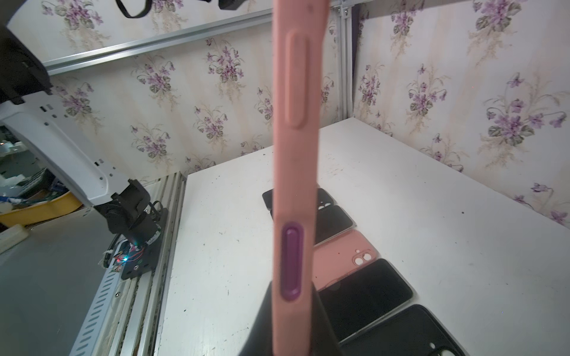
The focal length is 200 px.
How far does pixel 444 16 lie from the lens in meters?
0.481

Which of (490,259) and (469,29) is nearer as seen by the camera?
(490,259)

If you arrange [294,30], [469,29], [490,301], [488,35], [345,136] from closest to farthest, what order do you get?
1. [294,30]
2. [490,301]
3. [488,35]
4. [469,29]
5. [345,136]

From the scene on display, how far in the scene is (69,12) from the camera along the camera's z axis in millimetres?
506

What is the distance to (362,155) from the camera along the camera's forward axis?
2.061 ft

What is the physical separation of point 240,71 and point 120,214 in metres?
0.536

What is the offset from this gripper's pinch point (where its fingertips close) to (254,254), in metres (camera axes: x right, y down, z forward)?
(-0.072, 0.103, 0.327)

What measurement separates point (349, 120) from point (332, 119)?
8.8cm

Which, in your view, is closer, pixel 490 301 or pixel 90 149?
pixel 490 301

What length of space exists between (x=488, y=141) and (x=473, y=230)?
0.704 feet

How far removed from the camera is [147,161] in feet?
2.373

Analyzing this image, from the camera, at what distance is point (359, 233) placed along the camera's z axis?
0.410 meters

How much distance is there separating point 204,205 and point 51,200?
1.707ft

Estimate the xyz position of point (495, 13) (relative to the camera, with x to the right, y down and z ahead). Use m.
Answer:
(0.410, -0.304, 0.398)

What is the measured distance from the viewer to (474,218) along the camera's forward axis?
1.281 ft

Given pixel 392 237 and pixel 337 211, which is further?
pixel 337 211

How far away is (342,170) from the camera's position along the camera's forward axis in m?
0.587

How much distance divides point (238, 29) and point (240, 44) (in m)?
0.043

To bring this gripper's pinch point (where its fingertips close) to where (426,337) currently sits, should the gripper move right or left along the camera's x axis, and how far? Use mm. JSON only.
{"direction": "right", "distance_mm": 184}

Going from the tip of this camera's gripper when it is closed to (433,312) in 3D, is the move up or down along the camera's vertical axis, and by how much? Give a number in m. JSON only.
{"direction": "down", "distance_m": 0.134}

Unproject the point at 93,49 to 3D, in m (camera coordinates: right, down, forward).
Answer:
(-0.520, -0.314, 0.532)

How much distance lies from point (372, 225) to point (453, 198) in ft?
0.631

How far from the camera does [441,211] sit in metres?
0.417

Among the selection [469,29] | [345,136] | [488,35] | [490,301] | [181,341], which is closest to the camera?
[490,301]

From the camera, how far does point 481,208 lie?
0.405 meters

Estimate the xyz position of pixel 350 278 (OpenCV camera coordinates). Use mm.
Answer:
(105, 163, 342)

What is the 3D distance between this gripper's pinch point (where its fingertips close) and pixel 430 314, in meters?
0.303
